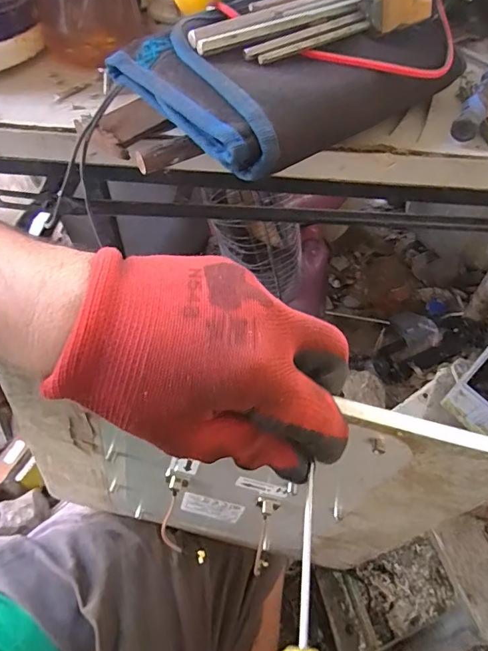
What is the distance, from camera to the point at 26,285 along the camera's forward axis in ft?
0.600

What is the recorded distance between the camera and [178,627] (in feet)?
1.296

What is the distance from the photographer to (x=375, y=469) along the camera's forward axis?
276 mm

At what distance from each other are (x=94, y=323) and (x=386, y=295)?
108.6 cm

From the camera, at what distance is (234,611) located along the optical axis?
44.5 centimetres

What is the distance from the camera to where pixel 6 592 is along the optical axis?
1.313ft

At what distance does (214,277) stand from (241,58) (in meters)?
0.164

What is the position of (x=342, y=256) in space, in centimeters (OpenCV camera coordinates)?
(28.4, -20.0, 128.2)

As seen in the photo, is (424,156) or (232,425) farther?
(424,156)

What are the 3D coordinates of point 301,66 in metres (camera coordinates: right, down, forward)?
(0.036, -0.163, 0.276)

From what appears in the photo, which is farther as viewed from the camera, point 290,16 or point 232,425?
point 290,16

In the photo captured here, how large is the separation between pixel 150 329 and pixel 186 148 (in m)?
0.168

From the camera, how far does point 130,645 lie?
1.248 feet

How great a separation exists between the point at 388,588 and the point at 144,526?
53.9 centimetres

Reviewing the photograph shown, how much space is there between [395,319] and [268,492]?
0.858 m

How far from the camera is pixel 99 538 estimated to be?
43.1cm

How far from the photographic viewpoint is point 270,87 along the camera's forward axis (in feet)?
0.845

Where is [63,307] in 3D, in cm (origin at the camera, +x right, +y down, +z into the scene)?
(-7.1, -0.8, 18.0)

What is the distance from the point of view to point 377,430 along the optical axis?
239 mm

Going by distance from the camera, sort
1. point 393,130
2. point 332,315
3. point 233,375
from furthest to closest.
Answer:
point 332,315 → point 393,130 → point 233,375

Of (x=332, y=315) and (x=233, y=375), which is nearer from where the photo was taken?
(x=233, y=375)

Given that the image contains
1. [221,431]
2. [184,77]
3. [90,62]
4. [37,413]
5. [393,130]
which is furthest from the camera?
[90,62]

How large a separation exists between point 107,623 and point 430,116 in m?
0.485
